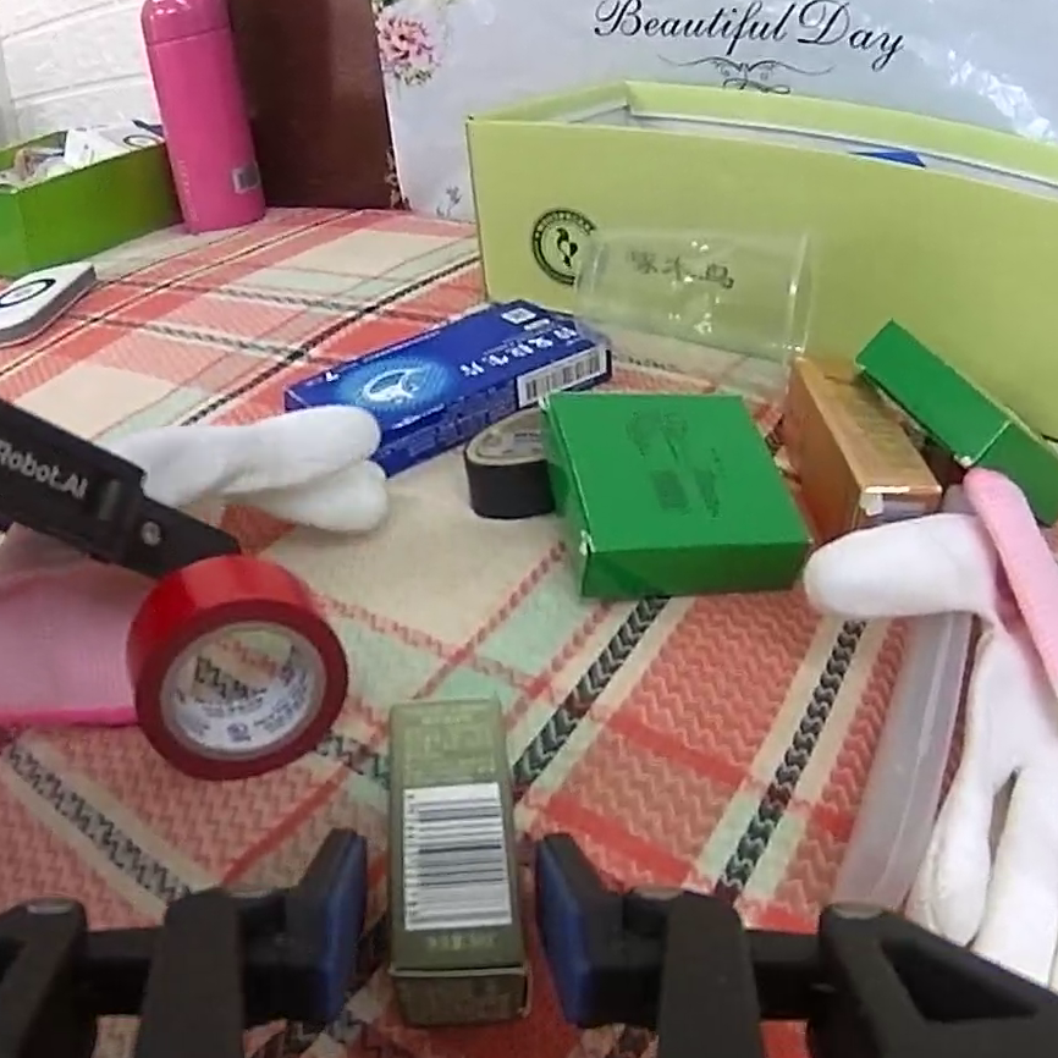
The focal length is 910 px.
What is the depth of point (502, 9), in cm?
44.6
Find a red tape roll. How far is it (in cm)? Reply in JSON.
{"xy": [257, 674], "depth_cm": 19.7}
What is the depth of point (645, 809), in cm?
18.2
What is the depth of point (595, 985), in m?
0.092
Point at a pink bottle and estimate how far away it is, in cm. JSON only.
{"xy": [188, 40], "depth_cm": 51.6}
